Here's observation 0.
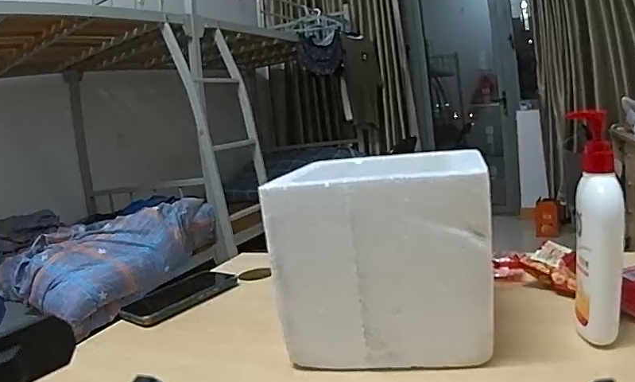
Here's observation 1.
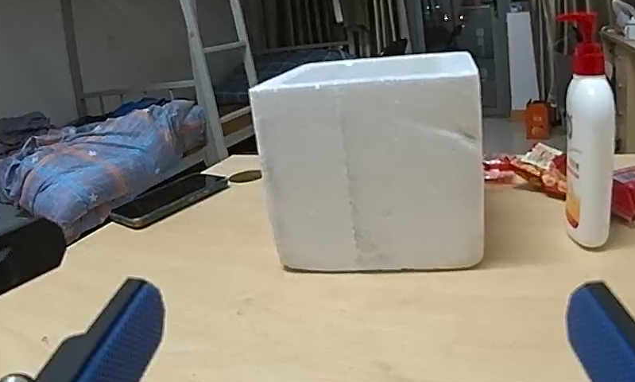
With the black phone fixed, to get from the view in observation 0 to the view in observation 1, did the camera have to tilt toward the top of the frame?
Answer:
no
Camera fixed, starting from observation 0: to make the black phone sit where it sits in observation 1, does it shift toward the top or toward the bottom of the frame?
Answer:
toward the top
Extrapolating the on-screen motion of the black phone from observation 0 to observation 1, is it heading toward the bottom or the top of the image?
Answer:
the top
